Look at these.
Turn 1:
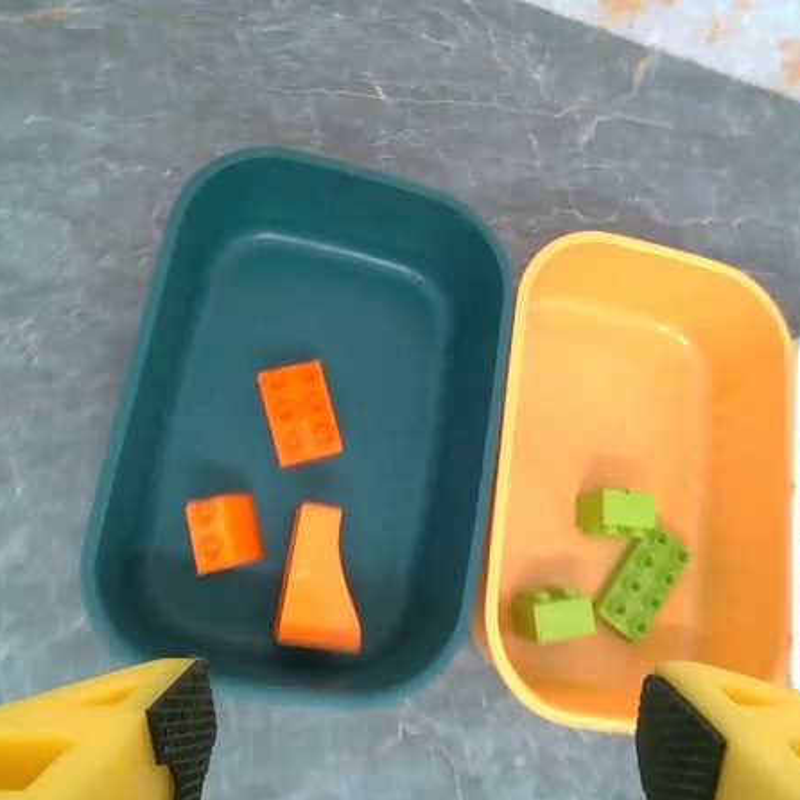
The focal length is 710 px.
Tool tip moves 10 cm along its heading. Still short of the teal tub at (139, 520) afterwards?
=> Yes.
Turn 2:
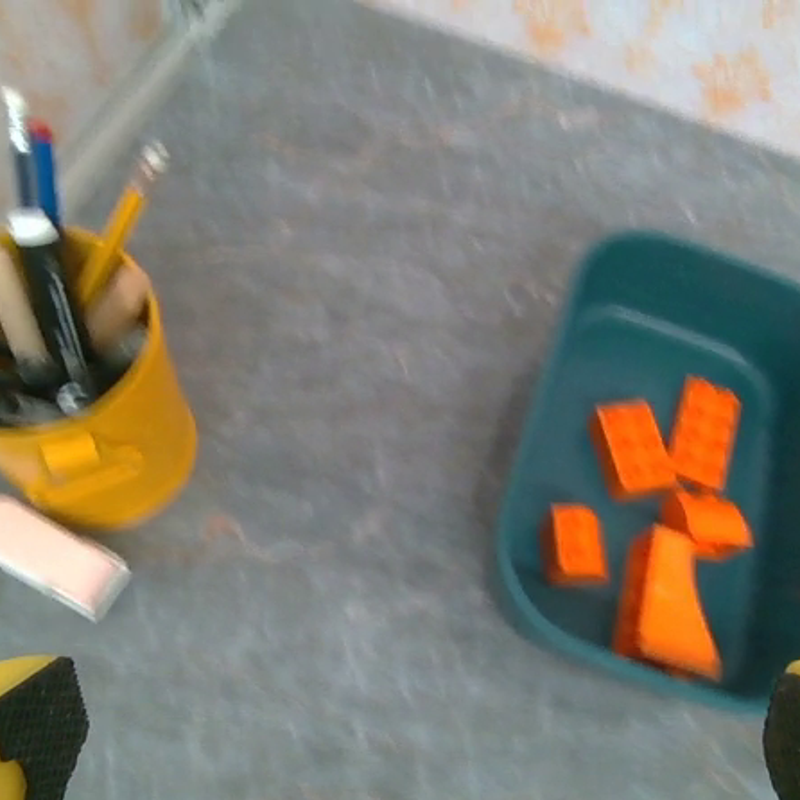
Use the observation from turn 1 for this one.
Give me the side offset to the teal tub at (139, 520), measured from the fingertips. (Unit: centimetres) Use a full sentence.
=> The left/right gap between the gripper fingers and the teal tub at (139, 520) measures 13.6 cm left.
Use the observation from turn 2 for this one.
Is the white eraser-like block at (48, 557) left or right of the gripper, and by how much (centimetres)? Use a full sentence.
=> Taken left-right from the claw, the white eraser-like block at (48, 557) is located 16.5 cm left.
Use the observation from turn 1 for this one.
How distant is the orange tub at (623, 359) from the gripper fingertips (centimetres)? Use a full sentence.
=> The orange tub at (623, 359) sits 36.6 cm from the gripper's fingertips.
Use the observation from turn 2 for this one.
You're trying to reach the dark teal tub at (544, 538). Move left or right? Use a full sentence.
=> Measured against the claw, the dark teal tub at (544, 538) lies right.
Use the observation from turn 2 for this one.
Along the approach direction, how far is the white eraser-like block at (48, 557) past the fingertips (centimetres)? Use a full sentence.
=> The white eraser-like block at (48, 557) lies ahead of the gripper tips, along the gripper axis, by 18.2 cm.
